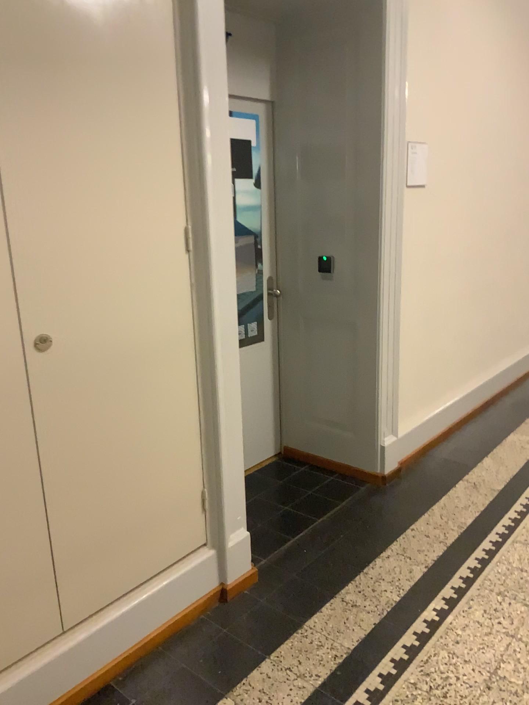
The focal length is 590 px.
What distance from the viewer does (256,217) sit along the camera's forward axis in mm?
3193

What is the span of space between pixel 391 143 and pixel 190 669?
2.35m

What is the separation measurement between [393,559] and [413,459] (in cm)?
98

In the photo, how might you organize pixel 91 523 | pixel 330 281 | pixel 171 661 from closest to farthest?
pixel 91 523
pixel 171 661
pixel 330 281

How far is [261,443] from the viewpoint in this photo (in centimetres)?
342

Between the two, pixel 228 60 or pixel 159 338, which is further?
pixel 228 60

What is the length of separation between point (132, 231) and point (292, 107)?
159 cm

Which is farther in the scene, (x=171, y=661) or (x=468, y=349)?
(x=468, y=349)

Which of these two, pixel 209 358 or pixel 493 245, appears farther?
pixel 493 245

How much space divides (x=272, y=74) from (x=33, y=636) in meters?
2.69

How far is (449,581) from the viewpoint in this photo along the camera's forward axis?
2316mm

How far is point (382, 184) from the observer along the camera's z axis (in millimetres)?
2805

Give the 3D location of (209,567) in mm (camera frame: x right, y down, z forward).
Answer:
(-202, 835, 2197)

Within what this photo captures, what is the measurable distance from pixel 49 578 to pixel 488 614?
1.53m

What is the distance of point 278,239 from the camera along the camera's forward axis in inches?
126

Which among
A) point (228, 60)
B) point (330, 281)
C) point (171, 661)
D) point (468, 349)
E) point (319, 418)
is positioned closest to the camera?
point (171, 661)

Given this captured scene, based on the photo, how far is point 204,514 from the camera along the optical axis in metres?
2.18

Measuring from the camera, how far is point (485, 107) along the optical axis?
365cm

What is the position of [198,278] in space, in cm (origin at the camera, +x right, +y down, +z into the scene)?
(-22, -23, 198)

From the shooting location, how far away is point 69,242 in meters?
1.60

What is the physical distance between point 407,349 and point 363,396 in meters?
0.40

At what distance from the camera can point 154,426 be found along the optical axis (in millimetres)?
1938

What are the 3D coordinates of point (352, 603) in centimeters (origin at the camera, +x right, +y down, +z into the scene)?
(34, 97, 220)
